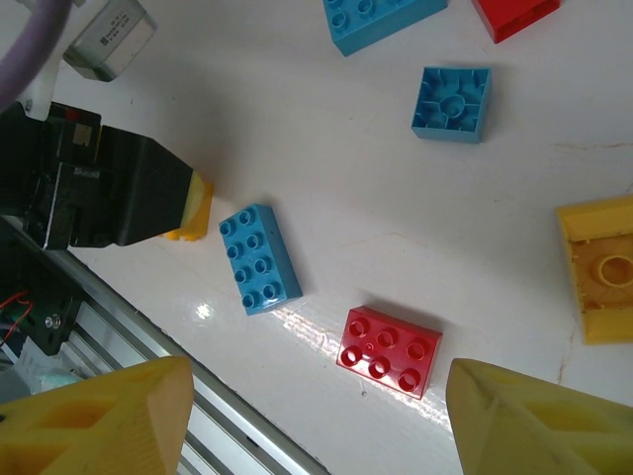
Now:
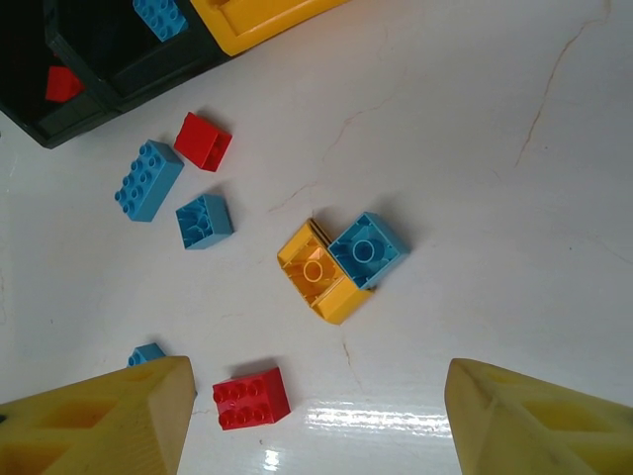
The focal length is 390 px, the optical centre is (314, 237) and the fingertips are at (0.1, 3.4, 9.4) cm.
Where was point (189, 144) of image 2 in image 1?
out of view
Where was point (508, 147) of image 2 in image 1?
out of view
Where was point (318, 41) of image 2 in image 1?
out of view
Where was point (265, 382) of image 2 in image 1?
[432, 349]
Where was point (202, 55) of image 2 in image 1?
out of view
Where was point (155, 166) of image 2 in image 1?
out of view
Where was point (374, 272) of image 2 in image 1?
out of view
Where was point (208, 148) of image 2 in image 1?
[521, 9]
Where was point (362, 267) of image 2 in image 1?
out of view
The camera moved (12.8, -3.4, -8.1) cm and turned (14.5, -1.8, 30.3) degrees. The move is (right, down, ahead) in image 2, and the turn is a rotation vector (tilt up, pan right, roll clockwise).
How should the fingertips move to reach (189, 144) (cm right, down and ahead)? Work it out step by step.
Match in image 1: out of view, so can't triangulate
Estimated depth ≈ 29.8 cm
Right of the camera = (x - centre x) × depth / focal length = (189 - 314) × 29.8 / 390 = -9.6 cm
Down from the camera = (y - centre y) × depth / focal length = (144 - 237) × 29.8 / 390 = -7.1 cm
Offset = (right, down, depth) - fingertips = (-9.6, -7.1, 29.8) - (0.1, 3.4, 9.4) = (-9.7, -10.5, 20.4) cm
If I closed now, would that point be between the fingertips? no
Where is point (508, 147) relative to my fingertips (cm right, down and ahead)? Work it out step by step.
Match in image 1: out of view, so can't triangulate
Estimated depth ≈ 20.0 cm
Right of the camera ≈ 10.1 cm
Down from the camera ≈ -4.6 cm
Offset = (right, down, depth) - fingertips = (10.1, -4.6, 20.0) - (0.1, 3.4, 9.4) = (10.0, -8.0, 10.6) cm
If I closed now, would that point be between the fingertips? no
